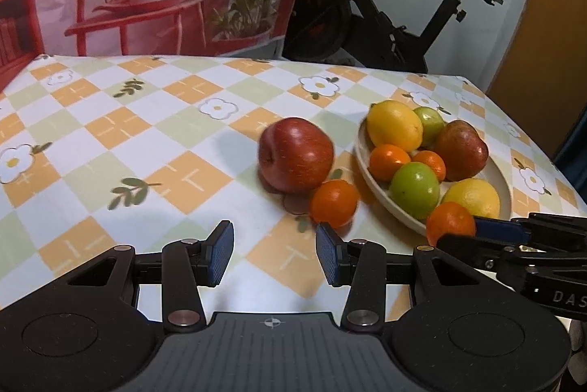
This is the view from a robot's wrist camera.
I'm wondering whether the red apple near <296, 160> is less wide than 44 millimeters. no
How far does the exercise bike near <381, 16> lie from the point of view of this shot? 95.6 centimeters
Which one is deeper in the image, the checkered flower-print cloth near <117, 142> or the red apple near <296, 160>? the checkered flower-print cloth
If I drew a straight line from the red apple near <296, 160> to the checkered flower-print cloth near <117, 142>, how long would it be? 17.8 centimeters
